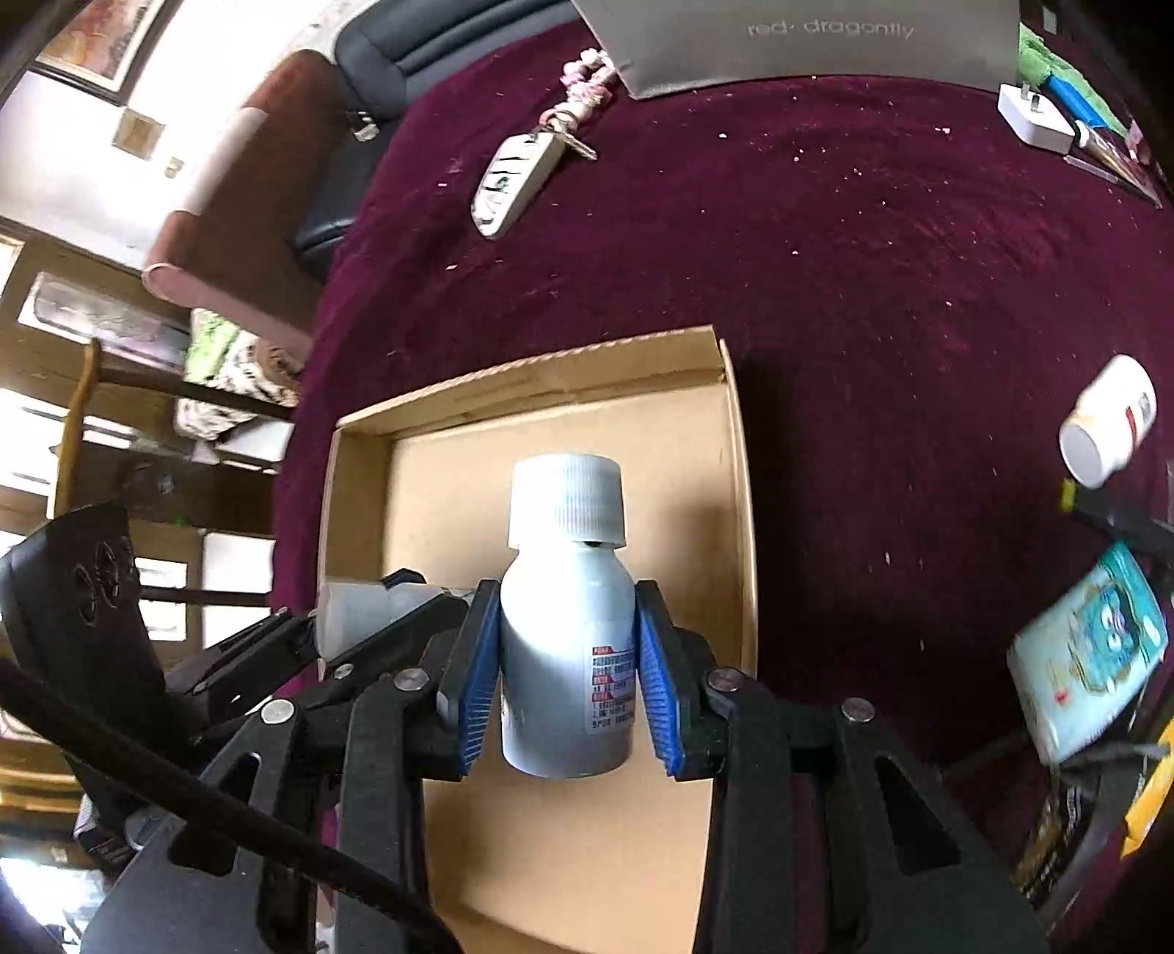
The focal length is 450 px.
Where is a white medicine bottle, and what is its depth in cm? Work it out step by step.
Pixel: (569, 597)
Edge pixels: (502, 616), (634, 615)
Apparent size = √((634 − 502)² + (616 − 615)²) = 132 px
Physical size ≈ 3.2 cm
Distance from the camera = focal length × physical size ÷ apparent size = 450 × 3.2 ÷ 132 = 10.9 cm
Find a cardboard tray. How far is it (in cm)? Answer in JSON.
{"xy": [596, 866], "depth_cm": 15.3}
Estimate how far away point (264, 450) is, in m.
1.733
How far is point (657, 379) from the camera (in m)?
0.172
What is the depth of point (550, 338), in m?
0.216
